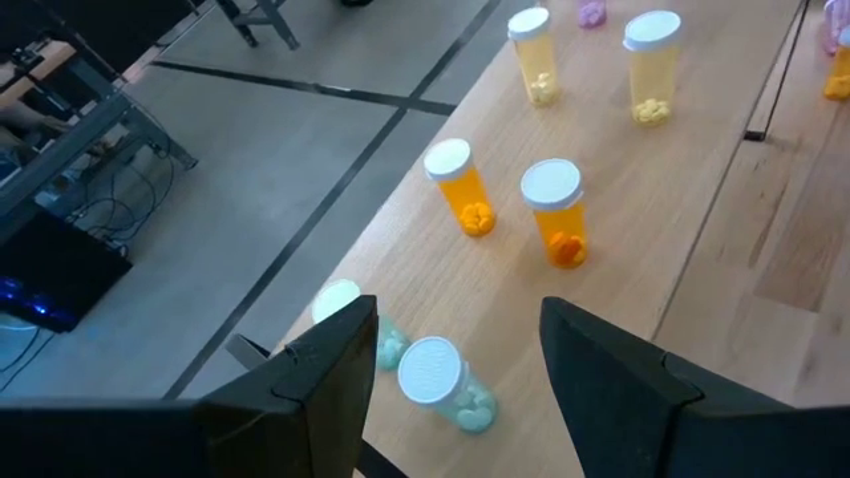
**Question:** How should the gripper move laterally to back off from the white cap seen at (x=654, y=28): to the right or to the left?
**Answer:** Left

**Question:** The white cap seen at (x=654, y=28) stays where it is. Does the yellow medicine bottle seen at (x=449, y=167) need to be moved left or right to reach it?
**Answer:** Right

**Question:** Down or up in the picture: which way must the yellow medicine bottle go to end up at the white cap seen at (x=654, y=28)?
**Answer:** Up

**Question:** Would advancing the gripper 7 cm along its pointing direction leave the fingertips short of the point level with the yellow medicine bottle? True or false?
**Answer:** True

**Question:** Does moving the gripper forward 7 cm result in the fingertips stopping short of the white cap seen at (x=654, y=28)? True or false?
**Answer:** True

